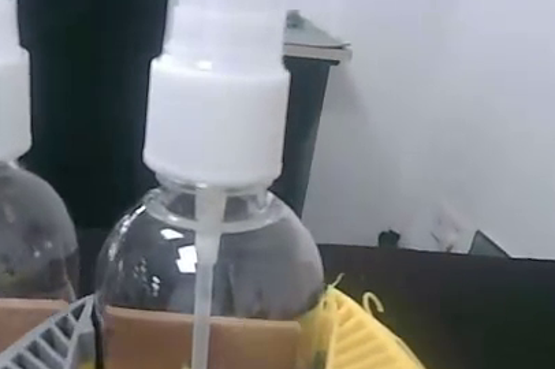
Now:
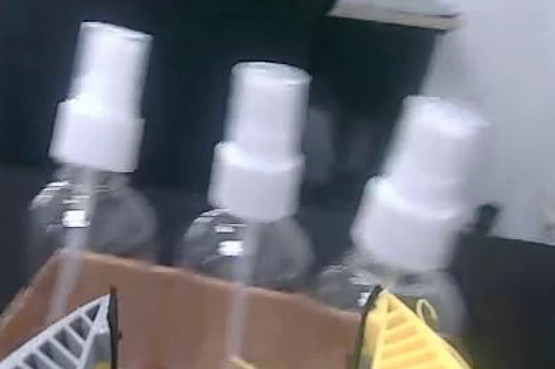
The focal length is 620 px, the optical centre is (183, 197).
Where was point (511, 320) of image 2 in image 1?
[446, 344]
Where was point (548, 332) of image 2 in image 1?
[492, 356]
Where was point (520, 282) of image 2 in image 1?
[447, 296]
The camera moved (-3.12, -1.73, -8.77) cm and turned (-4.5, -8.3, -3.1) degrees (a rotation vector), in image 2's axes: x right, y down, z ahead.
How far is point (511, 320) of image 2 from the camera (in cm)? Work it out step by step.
Same point in image 1: (446, 344)
Lens distortion: small
Corrected for the turn = (446, 344) rotated by (4.5, 8.3, 3.1) degrees = (546, 320)
Shift in x = 546 - 511 = 35 px
Pixels from centre = 546 - 183 = 363 px
Depth = (focal length · move right - pixels from centre · move ahead) / shift = (620 · (-3.12) - 363 · (-8.77)) / 35 = (-1934.4 - (-3183.51)) / 35 = 1249.11 / 35 = 35.7 cm
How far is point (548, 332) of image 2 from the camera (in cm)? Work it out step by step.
Same point in image 1: (492, 356)
Lens distortion: small
Corrected for the turn = (492, 356) rotated by (4.5, 8.3, 3.1) degrees = (598, 336)
Shift in x = 598 - 548 = 50 px
Pixels from centre = 598 - 183 = 415 px
Depth = (focal length · move right - pixels from centre · move ahead) / shift = (620 · (-3.12) - 415 · (-8.77)) / 50 = (-1934.4 - (-3639.55)) / 50 = 1705.15 / 50 = 34.1 cm
